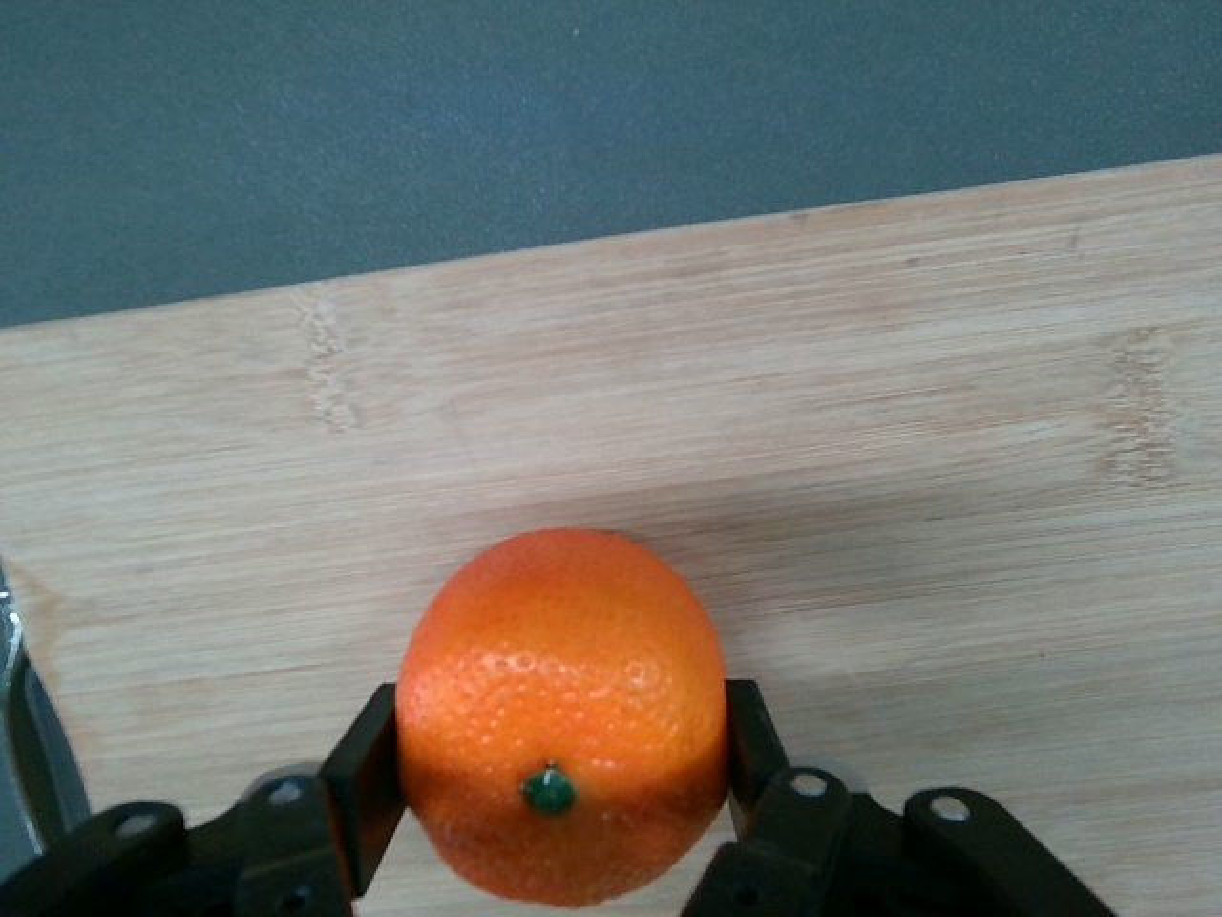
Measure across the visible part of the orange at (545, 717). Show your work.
True size ≈ 5.8 cm
Edges: (398, 725), (724, 709)
Apparent size = sqrt((724 - 398)^2 + (725 - 709)^2) = 326 px
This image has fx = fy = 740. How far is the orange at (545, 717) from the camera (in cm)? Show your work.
Distance = focal length * true size / apparent size = 740 * 5.8 / 326 = 13.2 cm
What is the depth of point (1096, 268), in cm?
16.4
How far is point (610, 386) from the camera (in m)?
0.171
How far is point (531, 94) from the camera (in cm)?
17.3
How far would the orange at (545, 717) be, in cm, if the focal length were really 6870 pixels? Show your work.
Distance = focal length * true size / apparent size = 6870 * 5.8 / 326 = 122.2 cm
